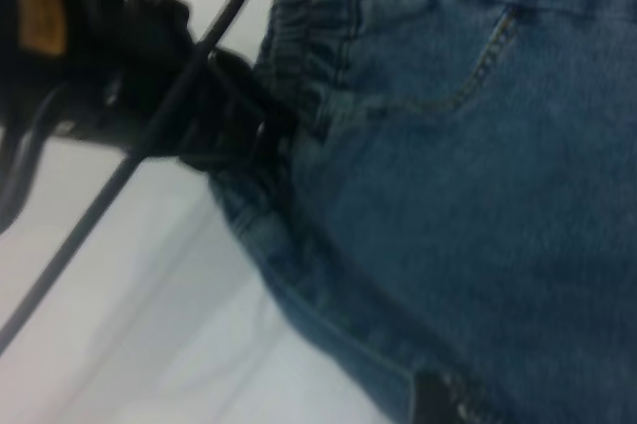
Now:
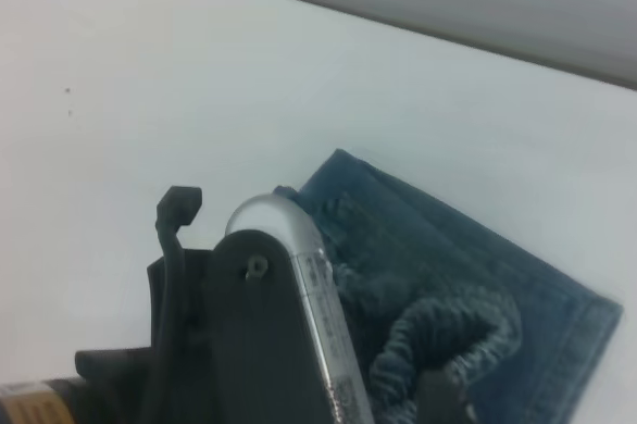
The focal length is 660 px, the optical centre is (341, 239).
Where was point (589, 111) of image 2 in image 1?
out of view
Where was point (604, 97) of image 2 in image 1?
out of view
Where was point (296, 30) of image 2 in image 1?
out of view
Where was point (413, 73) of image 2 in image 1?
out of view
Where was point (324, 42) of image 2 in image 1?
out of view
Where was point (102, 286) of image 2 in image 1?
[204, 333]
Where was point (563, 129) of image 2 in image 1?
out of view
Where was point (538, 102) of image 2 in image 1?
out of view
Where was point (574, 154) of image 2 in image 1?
out of view
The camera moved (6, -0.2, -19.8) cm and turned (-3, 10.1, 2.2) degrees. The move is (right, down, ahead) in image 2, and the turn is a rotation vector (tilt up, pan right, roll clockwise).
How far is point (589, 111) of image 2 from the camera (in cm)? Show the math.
Same point in image 1: out of view, so can't triangulate
Depth ≈ 46.9 cm
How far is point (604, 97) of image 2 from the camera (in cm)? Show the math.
Same point in image 1: out of view, so can't triangulate
Depth ≈ 46.9 cm
